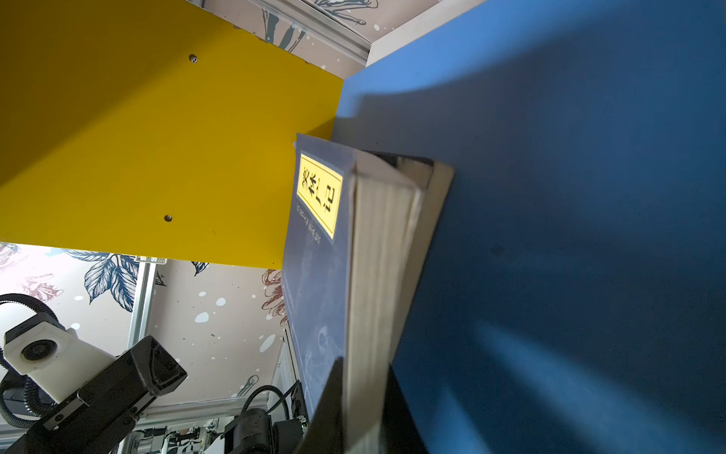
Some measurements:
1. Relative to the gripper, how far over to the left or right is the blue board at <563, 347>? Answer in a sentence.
The left/right displacement of the blue board at <563, 347> relative to the tool tip is 0.055 metres to the right.
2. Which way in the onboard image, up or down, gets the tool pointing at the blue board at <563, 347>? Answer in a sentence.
To aim directly at the blue board at <563, 347>, the end effector must shift, in its own camera frame, up.
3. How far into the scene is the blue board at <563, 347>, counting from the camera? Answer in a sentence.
From where the picture was taken, the blue board at <563, 347> is about 0.068 metres away.
